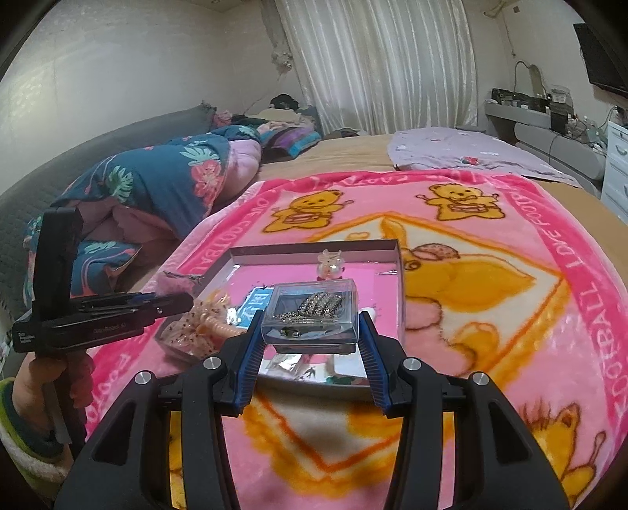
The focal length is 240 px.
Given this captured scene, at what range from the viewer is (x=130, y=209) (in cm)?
49.1

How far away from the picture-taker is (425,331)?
0.795 feet

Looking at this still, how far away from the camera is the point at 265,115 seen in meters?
2.08

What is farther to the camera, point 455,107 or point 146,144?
point 455,107

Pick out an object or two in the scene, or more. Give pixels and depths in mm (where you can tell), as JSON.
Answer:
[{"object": "blue floral quilt", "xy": [156, 184], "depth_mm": 485}, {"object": "tray", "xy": [398, 275]}]

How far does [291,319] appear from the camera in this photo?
107mm

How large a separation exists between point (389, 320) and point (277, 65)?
9.874 ft

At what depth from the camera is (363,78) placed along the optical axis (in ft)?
6.62

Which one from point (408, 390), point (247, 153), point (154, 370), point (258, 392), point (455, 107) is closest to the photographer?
point (408, 390)

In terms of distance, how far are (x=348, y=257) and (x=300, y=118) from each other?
7.161ft

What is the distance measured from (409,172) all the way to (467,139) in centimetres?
81.6

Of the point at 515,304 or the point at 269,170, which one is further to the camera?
the point at 269,170

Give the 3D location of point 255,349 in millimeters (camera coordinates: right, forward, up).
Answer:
(-23, 91, -37)

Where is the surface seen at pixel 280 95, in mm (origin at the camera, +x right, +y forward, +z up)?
(-355, 2308, 1878)

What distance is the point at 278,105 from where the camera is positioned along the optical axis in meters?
2.30

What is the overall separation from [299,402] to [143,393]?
18.6 cm

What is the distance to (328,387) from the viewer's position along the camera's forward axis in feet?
0.59

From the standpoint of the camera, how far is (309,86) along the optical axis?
2226mm
